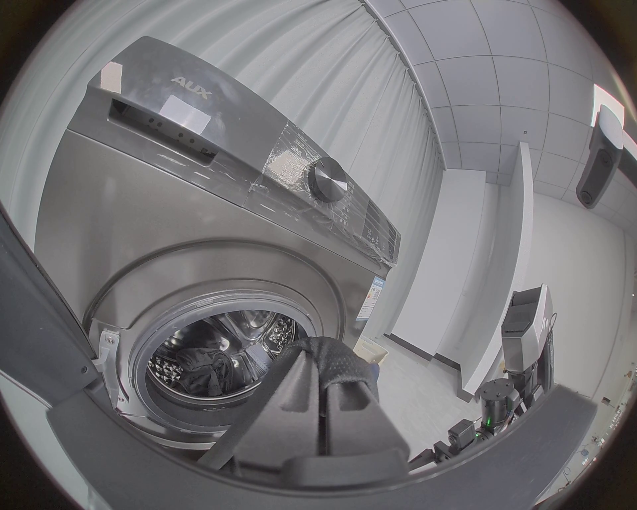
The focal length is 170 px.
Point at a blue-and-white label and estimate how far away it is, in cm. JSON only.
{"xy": [377, 286], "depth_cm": 38.9}
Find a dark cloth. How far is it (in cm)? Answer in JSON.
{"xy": [206, 376], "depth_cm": 30.3}
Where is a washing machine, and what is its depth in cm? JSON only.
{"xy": [195, 222], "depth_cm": 14.0}
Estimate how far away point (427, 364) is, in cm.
168.0
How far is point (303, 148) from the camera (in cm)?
18.9
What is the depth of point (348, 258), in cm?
28.7
